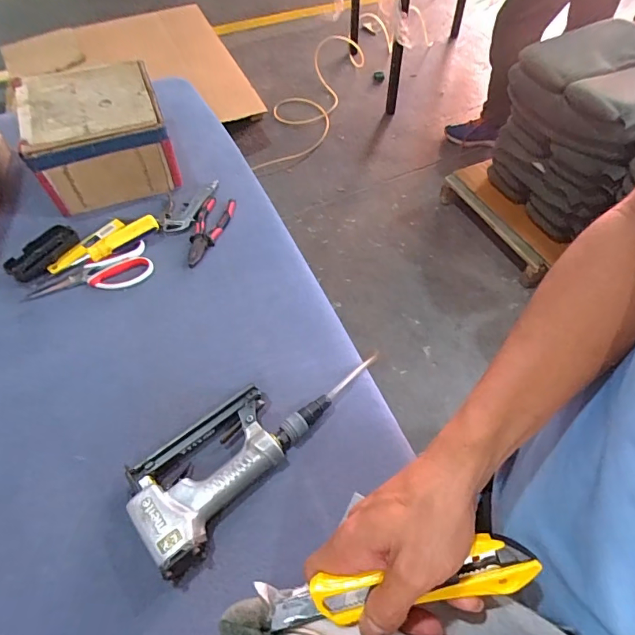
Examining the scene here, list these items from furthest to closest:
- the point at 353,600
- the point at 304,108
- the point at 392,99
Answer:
the point at 304,108 → the point at 392,99 → the point at 353,600

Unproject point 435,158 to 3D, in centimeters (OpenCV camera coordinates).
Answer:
(54.5, -73.1, 203.1)

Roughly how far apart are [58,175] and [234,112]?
2097 millimetres

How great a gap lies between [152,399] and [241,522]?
0.644 ft

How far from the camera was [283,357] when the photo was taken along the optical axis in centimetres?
61.1

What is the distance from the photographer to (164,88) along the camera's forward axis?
3.160 feet

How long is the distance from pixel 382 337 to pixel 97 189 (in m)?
1.00

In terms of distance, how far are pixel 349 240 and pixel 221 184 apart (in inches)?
39.06

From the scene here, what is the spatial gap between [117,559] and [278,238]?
0.50 metres

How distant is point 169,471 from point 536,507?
0.39 metres

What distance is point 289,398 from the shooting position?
22.94 inches

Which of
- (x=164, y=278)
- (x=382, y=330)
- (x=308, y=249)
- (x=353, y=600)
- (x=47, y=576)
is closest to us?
(x=353, y=600)

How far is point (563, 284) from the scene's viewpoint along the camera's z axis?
29.7 centimetres

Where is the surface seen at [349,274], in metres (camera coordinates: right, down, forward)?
(0.119, -0.161, 1.660)

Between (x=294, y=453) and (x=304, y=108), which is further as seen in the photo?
(x=304, y=108)

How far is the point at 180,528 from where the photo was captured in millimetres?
463

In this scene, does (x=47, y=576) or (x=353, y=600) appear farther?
(x=47, y=576)

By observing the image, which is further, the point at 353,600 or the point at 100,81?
the point at 100,81

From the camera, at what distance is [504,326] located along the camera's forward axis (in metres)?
1.54

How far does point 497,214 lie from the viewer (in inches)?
64.23

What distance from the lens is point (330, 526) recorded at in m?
0.49

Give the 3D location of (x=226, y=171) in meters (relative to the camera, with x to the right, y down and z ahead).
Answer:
(-0.168, -0.272, 0.824)

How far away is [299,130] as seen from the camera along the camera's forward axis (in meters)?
2.20
